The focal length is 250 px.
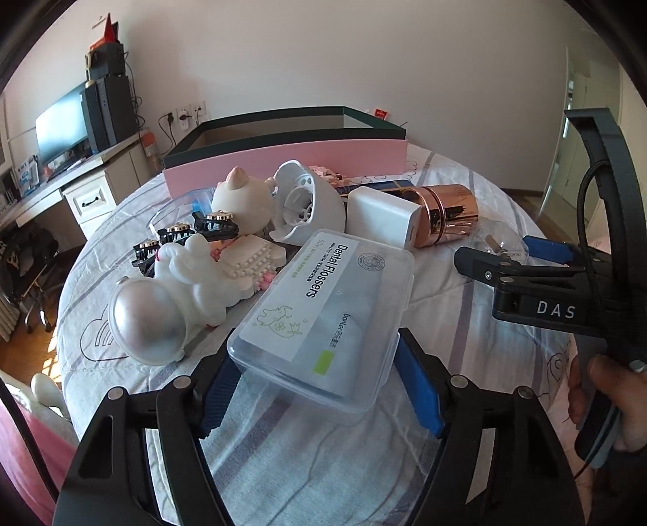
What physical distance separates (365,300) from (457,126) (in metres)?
1.994

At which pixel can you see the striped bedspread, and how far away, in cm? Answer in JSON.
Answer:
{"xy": [307, 453], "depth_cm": 7.9}

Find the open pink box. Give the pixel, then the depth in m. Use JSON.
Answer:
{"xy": [252, 156], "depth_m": 0.236}

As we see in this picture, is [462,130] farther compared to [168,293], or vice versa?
[462,130]

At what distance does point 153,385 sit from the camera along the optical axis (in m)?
0.097

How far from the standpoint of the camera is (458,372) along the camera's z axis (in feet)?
0.336

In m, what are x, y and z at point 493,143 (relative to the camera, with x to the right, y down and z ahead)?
(1.510, -1.063, 1.561)

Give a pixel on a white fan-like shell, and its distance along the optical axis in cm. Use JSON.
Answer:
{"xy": [307, 211], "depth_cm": 16.4}

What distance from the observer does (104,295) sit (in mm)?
142

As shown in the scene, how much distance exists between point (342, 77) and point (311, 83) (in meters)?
0.187

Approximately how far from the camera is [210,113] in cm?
110.5

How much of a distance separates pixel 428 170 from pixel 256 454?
1.147 ft

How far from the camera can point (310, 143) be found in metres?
0.241

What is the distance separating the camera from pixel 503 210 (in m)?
0.226

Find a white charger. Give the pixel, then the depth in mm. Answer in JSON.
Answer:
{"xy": [384, 215], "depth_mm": 159}

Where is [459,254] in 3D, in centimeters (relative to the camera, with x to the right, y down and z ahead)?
(9.4, -0.8, 14.8)

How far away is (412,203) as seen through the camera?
159 millimetres

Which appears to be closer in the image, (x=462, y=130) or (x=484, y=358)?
(x=484, y=358)

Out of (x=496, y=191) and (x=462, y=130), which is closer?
(x=496, y=191)

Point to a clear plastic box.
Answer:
(324, 308)

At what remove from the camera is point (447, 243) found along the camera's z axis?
0.181m

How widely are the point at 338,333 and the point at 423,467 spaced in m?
0.071
